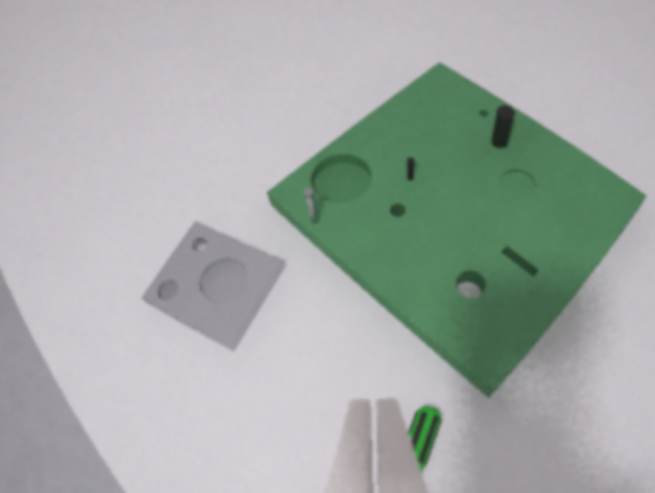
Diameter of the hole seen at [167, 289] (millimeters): 17
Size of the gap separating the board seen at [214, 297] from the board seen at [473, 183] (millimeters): 27
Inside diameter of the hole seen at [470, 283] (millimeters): 21
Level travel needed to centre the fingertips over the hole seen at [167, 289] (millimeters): 212
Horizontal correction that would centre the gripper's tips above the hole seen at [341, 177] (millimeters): 234
